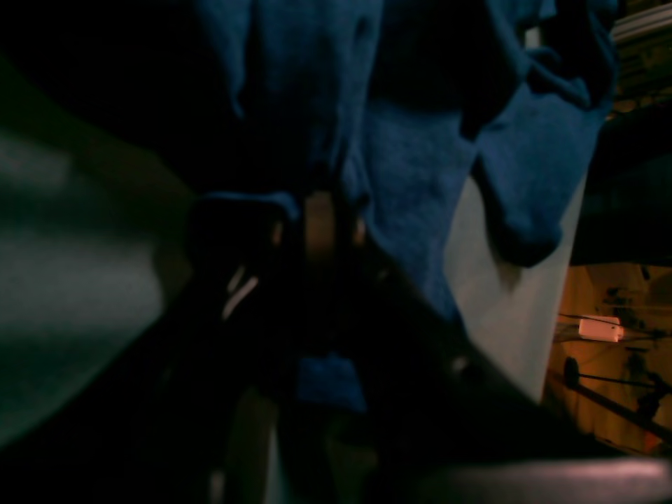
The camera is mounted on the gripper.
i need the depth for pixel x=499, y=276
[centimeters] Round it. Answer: It's about 22 centimeters away.
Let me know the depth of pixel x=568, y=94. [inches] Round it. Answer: The depth is 11 inches.
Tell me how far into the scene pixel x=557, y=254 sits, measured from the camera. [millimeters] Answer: Depth: 288 millimeters.
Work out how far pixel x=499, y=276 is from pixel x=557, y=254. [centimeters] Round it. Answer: Roughly 9 centimeters in a straight line.
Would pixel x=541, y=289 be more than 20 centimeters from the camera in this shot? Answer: Yes.
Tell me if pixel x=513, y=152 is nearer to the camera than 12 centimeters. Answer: No.
